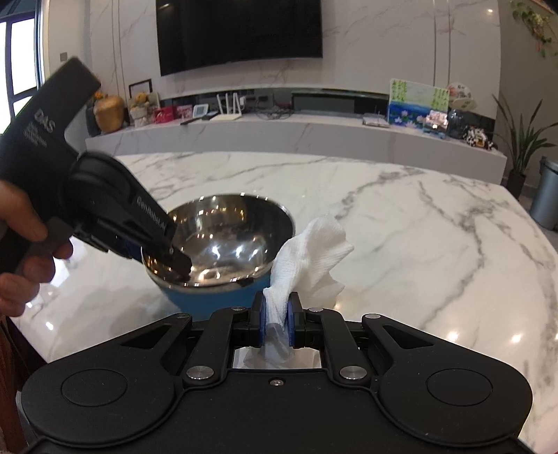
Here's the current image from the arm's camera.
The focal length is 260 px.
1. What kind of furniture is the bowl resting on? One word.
Table
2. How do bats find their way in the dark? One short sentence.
Many bats make high-pitched calls and listen for the echoes.
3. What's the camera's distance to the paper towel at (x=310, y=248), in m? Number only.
0.150
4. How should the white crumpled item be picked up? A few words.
Pinch it gently near the top.
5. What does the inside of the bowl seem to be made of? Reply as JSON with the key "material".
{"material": "metal"}
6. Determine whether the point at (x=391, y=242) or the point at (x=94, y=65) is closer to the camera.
point at (x=391, y=242)
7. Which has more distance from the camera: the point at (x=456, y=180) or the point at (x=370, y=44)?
point at (x=370, y=44)
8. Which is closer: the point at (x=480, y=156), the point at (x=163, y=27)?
point at (x=480, y=156)
